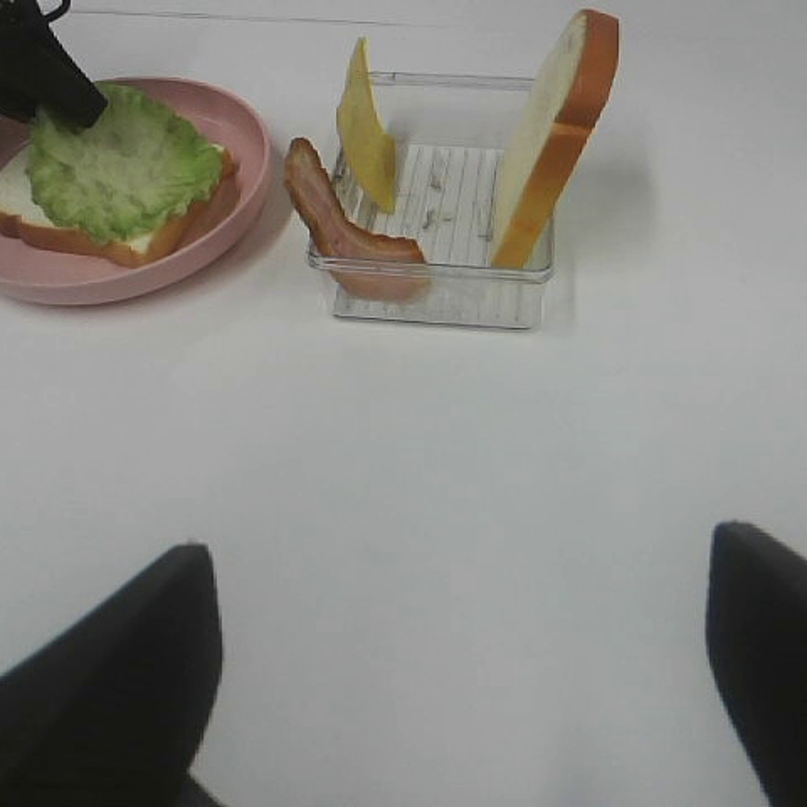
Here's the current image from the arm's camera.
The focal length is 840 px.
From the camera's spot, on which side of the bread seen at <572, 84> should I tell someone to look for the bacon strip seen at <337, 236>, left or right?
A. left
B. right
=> A.
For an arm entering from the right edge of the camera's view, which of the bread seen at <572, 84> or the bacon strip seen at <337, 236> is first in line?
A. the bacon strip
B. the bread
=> B.
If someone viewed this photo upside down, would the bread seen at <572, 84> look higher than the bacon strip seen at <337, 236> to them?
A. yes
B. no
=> B.
